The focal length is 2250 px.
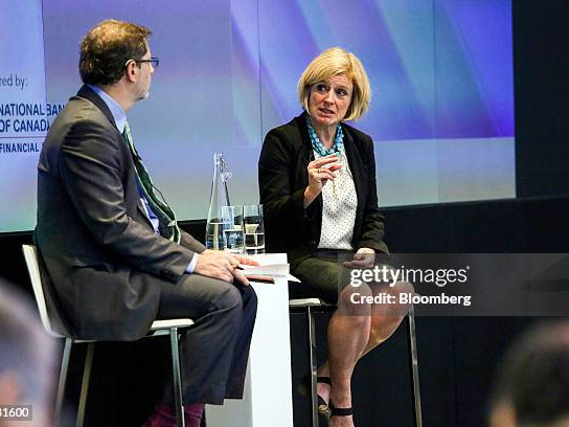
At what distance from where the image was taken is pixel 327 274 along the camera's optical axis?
7946 mm

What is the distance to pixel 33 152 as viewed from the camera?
8092 millimetres

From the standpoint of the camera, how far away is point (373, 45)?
10305mm

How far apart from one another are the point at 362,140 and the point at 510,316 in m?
1.22

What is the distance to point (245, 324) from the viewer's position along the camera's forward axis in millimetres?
6926

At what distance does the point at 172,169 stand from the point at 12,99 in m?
1.20

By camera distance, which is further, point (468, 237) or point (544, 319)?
point (468, 237)

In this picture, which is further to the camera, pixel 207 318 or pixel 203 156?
pixel 203 156

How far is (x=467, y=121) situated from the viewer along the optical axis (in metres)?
11.0

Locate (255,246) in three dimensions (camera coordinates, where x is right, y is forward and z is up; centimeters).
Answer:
(-10, 779, -11)

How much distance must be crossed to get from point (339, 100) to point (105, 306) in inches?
81.7

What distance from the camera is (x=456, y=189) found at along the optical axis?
10.9 meters

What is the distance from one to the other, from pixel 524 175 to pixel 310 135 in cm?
321

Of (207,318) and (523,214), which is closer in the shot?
(207,318)

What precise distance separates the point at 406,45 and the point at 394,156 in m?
0.52

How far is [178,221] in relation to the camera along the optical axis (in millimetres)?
8937

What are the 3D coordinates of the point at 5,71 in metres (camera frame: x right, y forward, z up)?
(-0.98, 7.92, 0.50)

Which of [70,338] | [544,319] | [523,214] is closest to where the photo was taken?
[70,338]

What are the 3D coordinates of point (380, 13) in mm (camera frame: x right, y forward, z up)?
(438, 10329, 917)

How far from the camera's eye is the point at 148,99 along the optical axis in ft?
29.3

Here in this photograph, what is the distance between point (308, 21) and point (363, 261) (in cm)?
206

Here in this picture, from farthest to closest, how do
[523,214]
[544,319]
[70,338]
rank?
1. [523,214]
2. [544,319]
3. [70,338]

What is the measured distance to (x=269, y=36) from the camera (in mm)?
9633
